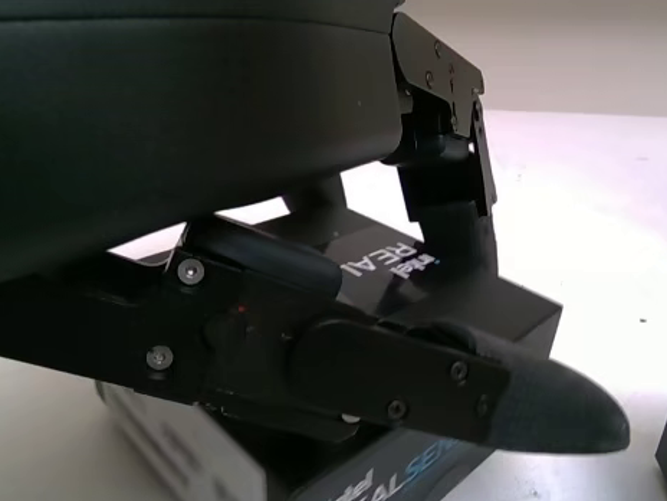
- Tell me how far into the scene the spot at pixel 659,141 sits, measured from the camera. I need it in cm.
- 36 centimeters
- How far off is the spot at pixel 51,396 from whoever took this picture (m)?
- 0.15 meters
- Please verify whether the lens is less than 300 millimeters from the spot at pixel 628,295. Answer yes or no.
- Yes
